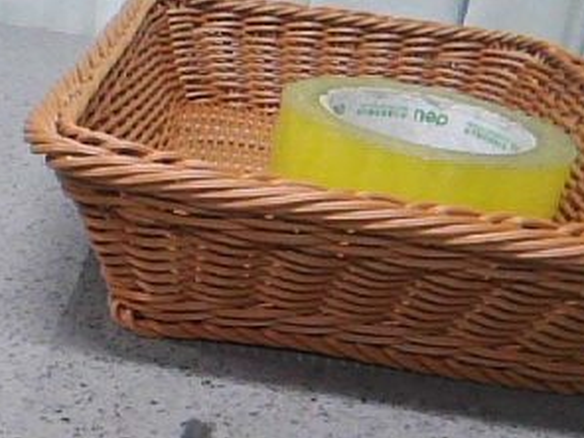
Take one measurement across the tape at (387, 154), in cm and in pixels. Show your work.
Real size ≈ 10.3 cm
Edges: (278, 119), (570, 166)
Size in pixels = sqrt((570 - 278)^2 + (166 - 119)^2) = 296 px
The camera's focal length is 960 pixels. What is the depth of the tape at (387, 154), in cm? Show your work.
Depth = focal length * real size / size in pixels = 960 * 10.3 / 296 = 33.4 cm
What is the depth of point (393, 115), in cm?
40.3
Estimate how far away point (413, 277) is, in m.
0.280
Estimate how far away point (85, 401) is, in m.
0.280
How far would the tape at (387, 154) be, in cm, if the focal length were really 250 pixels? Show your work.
Depth = focal length * real size / size in pixels = 250 * 10.3 / 296 = 8.7 cm
